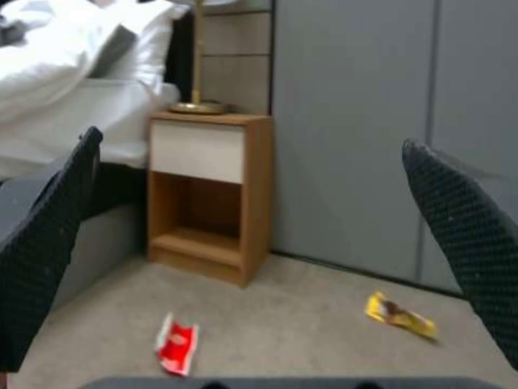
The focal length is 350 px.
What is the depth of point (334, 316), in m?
1.020
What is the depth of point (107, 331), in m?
0.884
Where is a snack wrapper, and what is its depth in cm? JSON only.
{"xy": [380, 308], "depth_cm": 102.3}
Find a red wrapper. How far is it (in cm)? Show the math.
Position in the image: (175, 341)
Edge pixels: (156, 339), (194, 350)
Size in pixels = √((194 − 156)² + (350 − 339)²) = 40 px
True size ≈ 9.4 cm
Depth = focal length × true size ÷ size in pixels = 350 × 9.4 ÷ 40 = 82.2 cm
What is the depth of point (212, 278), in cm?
119.5
